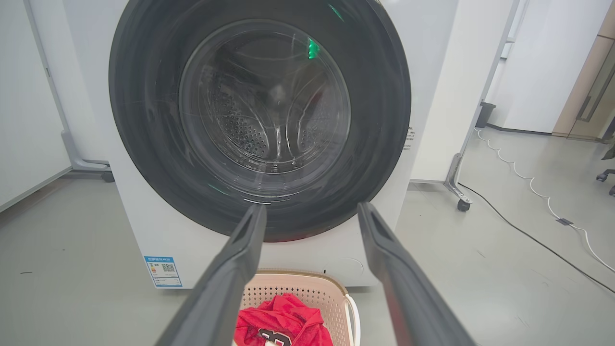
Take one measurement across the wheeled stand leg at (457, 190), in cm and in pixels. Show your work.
True size ≈ 23.0 cm
Edge pixels: (451, 164), (462, 211)
Size in pixels = √((462 − 451)² + (211 − 164)²) = 48 px
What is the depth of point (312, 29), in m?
0.350
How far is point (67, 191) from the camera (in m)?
0.826
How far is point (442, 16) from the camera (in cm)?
35.6
